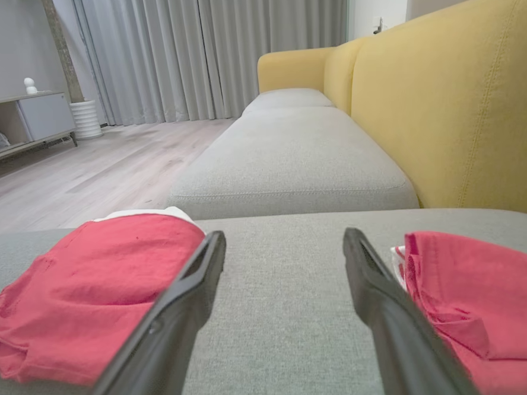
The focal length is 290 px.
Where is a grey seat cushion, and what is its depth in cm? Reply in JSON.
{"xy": [294, 161], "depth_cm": 67.2}
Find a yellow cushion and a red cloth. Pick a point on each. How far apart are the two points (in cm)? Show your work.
Yellow cushion: pixel (505, 86), depth ≈ 43.6 cm
Red cloth: pixel (51, 330), depth ≈ 19.4 cm
Offset in the image plane ≈ 57.2 cm
Depth offset = 43.6 − 19.4 = 24.2 cm
Distance = √(offset in the image plane² + depth offset²) = √(57.2² + 24.2²) = 62.1 cm
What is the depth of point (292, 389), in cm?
18.4
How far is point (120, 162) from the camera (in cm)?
211.2
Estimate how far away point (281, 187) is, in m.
0.604
